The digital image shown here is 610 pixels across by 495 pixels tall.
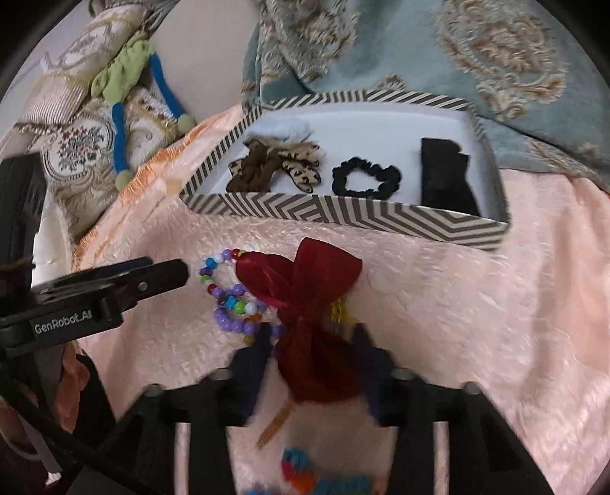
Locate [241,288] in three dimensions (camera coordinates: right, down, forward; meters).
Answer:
(-0.052, 0.014, 0.181)

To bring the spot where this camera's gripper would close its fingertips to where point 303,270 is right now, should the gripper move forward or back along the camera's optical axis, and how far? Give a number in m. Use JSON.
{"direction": "forward", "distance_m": 0.020}

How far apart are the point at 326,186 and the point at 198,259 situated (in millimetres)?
144

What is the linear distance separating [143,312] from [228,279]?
0.345ft

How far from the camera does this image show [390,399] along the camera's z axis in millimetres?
68

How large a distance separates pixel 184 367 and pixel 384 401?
151 millimetres

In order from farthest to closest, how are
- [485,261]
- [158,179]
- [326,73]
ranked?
[158,179] → [326,73] → [485,261]

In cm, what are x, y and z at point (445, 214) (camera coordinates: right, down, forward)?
(9.2, -3.7, 13.4)

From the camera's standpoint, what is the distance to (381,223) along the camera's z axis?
17.1 centimetres

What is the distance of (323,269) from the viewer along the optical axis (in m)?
0.152

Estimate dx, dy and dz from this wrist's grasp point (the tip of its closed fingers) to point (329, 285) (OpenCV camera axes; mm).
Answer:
(13, -27, 17)

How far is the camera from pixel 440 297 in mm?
139

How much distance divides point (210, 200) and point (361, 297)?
0.592 feet

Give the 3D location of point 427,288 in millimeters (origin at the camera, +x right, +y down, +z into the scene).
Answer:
(82, 12, 145)

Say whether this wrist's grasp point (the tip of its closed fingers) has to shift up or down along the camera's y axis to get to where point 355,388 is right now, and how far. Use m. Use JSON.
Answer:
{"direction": "down", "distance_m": 0.026}

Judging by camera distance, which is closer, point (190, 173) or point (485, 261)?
point (485, 261)

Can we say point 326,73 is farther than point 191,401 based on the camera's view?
Yes

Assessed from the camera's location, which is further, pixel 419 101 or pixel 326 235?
pixel 419 101

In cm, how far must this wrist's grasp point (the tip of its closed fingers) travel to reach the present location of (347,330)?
2.9

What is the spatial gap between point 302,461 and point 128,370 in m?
0.183

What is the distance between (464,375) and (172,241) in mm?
301

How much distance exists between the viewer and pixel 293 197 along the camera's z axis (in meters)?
0.180

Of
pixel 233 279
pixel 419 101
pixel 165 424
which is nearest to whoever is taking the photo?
pixel 165 424

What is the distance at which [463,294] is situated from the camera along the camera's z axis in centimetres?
13.5

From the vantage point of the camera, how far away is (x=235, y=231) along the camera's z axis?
22.0 centimetres

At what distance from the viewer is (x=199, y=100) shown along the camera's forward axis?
0.526 m

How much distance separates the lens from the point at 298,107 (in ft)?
1.024
